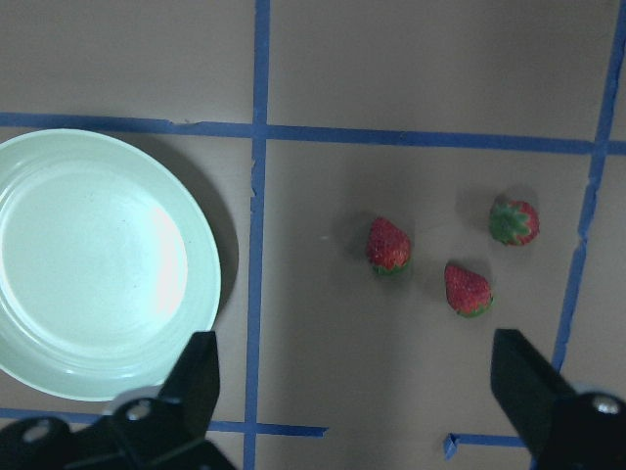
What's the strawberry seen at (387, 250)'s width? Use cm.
2.9 cm
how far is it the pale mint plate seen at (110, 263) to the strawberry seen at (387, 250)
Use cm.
20.0 cm
